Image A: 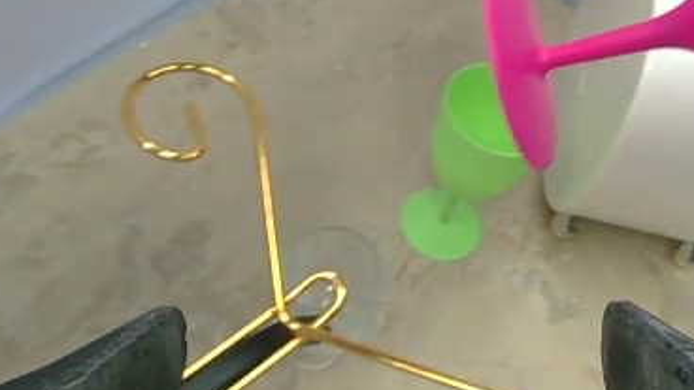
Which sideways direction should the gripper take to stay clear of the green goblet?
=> Left.
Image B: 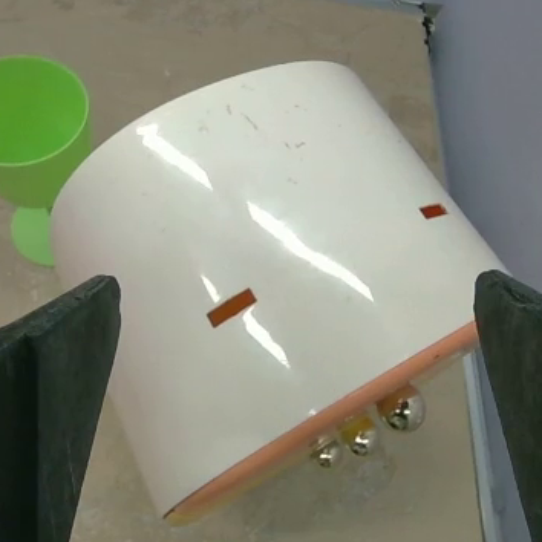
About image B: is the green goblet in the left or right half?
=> Left.
